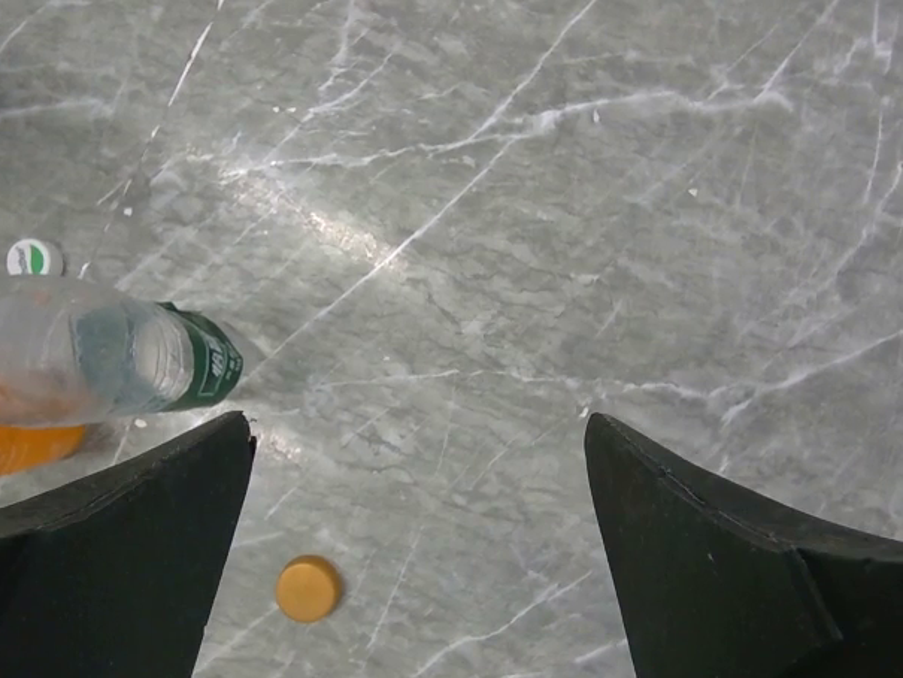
### Looking at this photo directly, which side of the picture is the squat orange bottle at (8, 441) on, right or left?
left

### Using screen coordinates where y increases downward, is the dy needed to move a cursor from the squat orange bottle at (8, 441) to the orange-brown cap at (308, 587) positive or negative?
positive

### If the arm adds an item to the left end of the row formed by the squat orange bottle at (8, 441) and the orange-brown cap at (308, 587), which one does it go next to, the squat orange bottle at (8, 441) or the orange-brown cap at (308, 587)?
the squat orange bottle

